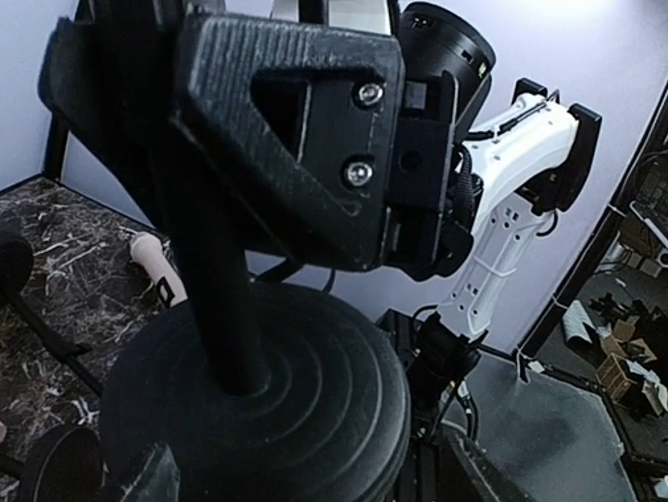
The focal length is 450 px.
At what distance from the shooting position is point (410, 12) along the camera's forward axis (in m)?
0.205

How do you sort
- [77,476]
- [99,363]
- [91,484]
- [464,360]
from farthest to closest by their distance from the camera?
[464,360], [99,363], [91,484], [77,476]

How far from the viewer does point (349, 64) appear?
91 millimetres

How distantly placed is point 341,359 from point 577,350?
3.482 m

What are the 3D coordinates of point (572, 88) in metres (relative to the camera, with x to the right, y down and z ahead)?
(0.396, -0.258, 0.643)

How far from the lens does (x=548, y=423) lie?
0.711 metres

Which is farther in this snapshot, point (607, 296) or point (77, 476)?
point (607, 296)

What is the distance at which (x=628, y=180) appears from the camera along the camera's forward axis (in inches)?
26.70

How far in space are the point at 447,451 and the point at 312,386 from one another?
52 mm

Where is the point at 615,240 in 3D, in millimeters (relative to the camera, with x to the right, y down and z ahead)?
(517, -13, 724)

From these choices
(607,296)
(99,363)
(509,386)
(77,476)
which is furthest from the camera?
(607,296)

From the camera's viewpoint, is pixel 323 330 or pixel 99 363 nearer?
pixel 323 330

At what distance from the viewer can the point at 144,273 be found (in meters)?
0.634

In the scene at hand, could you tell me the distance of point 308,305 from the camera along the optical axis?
15.2 centimetres

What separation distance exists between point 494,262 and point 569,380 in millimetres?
570

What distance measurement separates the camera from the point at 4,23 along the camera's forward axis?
1.598ft

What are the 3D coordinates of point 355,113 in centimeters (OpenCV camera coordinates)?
(0.5, -3.2, 10.3)

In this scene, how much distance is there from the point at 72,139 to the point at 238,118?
34.97 inches

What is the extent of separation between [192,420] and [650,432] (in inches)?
131.68

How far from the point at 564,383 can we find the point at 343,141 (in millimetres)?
951

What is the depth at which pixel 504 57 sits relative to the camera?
2.097ft

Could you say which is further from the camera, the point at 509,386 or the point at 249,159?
the point at 509,386

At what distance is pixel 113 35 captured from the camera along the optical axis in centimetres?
6.5
